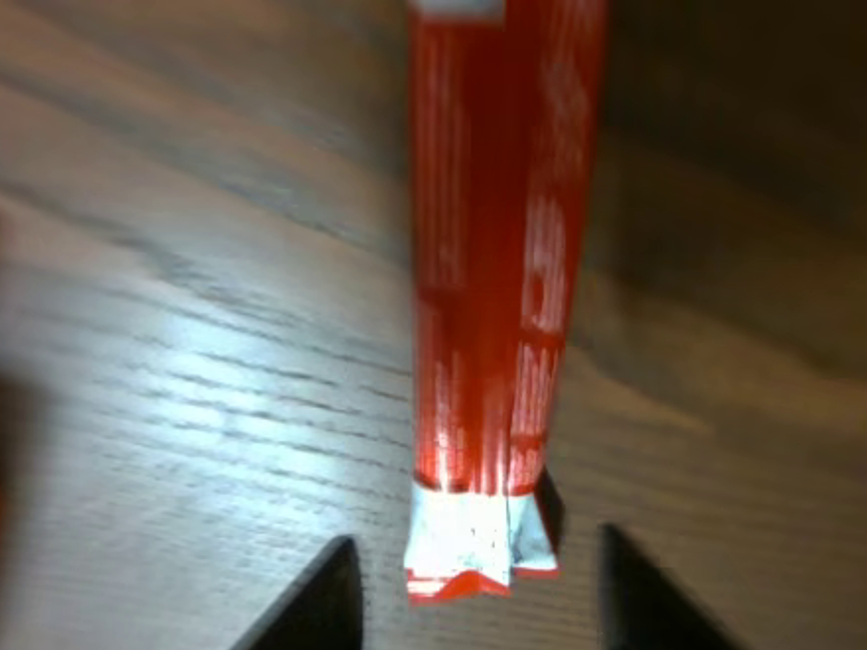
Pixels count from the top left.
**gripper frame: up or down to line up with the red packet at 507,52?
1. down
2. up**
2.

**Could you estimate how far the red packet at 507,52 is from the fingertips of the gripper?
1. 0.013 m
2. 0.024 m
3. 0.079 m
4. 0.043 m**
3.

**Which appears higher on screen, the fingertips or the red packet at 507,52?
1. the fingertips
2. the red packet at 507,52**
2.

